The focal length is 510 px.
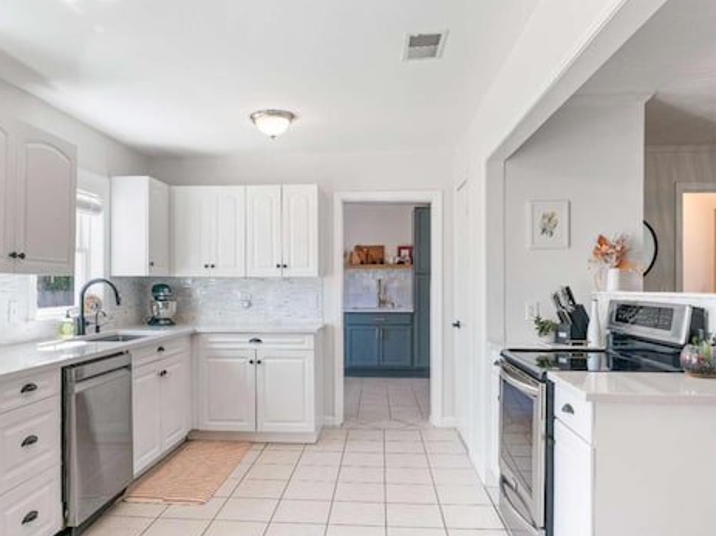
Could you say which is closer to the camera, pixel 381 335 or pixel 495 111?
pixel 495 111

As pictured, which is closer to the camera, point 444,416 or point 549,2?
point 549,2

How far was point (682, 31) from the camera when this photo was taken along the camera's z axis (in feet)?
7.66

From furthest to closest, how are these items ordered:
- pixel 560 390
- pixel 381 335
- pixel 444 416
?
pixel 381 335, pixel 444 416, pixel 560 390

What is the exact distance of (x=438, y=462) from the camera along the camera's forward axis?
11.6ft

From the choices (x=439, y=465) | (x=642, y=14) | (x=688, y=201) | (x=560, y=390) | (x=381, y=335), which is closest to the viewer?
(x=642, y=14)

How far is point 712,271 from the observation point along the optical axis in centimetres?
563

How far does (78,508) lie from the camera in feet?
7.81

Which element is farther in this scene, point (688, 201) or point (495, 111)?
point (688, 201)

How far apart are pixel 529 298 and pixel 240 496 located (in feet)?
6.92

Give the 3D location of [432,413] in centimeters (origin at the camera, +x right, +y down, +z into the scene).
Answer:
(66, 130, 451)

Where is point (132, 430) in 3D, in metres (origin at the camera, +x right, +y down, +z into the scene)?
(-1.36, 0.98, 2.96)

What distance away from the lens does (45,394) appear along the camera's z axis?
2.22 m

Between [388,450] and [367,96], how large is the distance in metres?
2.53

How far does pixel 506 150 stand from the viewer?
295cm

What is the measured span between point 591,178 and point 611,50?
4.73 ft

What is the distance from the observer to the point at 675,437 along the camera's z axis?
1.67 metres

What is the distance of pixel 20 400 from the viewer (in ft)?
6.75

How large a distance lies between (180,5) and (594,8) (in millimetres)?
1588

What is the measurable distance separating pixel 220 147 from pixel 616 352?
3.34 meters

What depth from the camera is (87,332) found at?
135 inches

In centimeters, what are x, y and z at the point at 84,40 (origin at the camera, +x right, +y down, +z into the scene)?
(-131, -108, 241)

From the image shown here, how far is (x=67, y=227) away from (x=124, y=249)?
111cm
